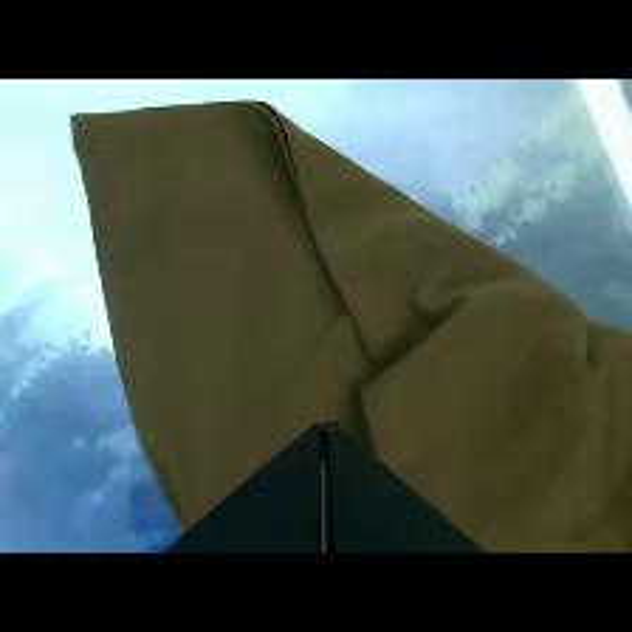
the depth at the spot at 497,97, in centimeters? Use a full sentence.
Relative to the camera, the spot at 497,97 sits at a depth of 43.4 centimeters.

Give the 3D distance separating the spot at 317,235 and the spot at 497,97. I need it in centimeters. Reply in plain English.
Straight-line distance, the spot at 317,235 to the spot at 497,97: 15.5 centimeters.

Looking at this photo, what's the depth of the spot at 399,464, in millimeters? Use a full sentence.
The depth of the spot at 399,464 is 365 millimeters.

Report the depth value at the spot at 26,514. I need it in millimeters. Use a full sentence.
The depth of the spot at 26,514 is 364 millimeters.

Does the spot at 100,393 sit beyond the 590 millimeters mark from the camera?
no

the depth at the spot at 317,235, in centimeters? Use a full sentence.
Measured from the camera, the spot at 317,235 is 39.5 centimeters away.

